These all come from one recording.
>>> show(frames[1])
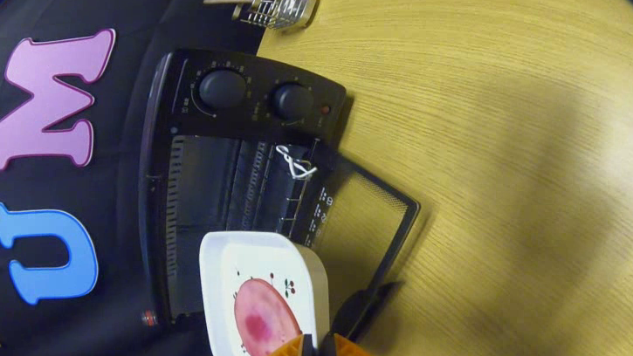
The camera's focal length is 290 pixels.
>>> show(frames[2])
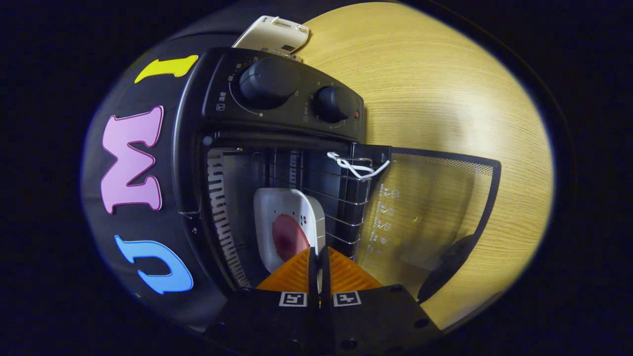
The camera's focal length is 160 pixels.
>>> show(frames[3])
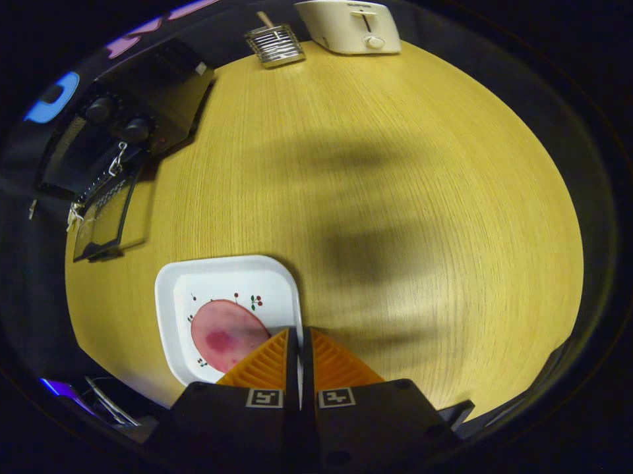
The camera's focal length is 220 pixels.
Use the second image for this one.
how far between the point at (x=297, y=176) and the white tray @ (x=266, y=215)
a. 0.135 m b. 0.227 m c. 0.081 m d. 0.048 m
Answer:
c
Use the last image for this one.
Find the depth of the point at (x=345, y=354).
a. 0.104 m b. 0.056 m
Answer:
a
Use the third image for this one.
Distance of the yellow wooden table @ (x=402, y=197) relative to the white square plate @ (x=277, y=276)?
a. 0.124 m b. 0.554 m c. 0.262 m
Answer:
a
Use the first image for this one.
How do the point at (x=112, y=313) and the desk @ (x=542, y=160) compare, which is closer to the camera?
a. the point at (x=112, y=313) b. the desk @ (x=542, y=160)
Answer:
b
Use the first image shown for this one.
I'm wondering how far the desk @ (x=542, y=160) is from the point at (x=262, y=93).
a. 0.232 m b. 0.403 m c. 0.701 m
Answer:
a
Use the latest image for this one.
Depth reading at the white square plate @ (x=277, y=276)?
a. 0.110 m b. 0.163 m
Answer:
b
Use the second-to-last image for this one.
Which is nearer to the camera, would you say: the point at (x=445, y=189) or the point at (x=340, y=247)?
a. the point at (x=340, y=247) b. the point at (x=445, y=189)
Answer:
b
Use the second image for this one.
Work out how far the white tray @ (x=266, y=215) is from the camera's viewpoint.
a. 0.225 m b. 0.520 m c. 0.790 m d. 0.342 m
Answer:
a
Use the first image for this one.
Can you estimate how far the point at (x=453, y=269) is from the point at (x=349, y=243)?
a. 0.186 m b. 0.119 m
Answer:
b
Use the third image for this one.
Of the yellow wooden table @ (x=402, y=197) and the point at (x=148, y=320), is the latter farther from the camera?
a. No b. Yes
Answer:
b
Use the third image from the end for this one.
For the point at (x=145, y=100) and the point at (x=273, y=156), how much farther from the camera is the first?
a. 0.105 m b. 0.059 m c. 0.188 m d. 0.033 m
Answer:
c
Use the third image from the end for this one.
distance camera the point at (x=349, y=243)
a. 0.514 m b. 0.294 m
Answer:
b
